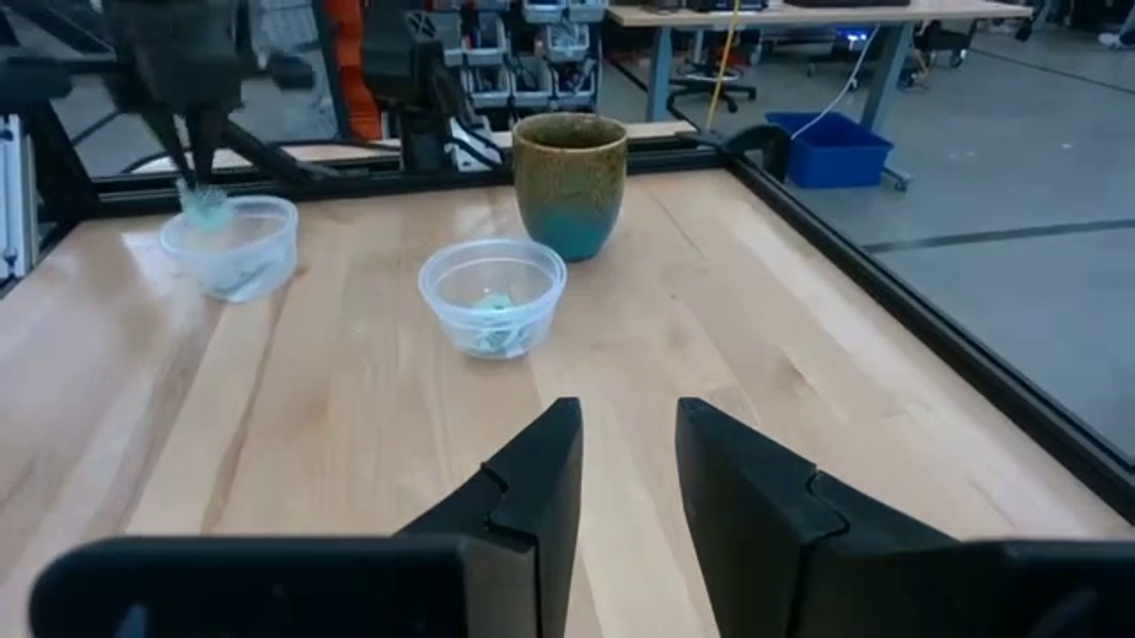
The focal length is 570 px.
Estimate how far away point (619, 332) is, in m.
0.447
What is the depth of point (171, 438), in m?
0.354
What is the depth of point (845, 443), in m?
0.358
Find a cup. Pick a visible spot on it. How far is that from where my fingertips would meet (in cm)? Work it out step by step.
Where the fingertips would meet: at (626, 420), depth ~ 10.9 cm
Cup: at (589, 201), depth ~ 47.5 cm
Ahead = object depth - fingertip depth = 47.5 - 10.9 = 36.6 cm
Right of the fingertips ~ 0.5 cm
Down from the fingertips ~ -11.9 cm
Total distance = sqrt(ahead**2 + right**2 + down**2) = sqrt(36.6**2 + 0.5**2 + (-11.9)**2) = 38.5 cm
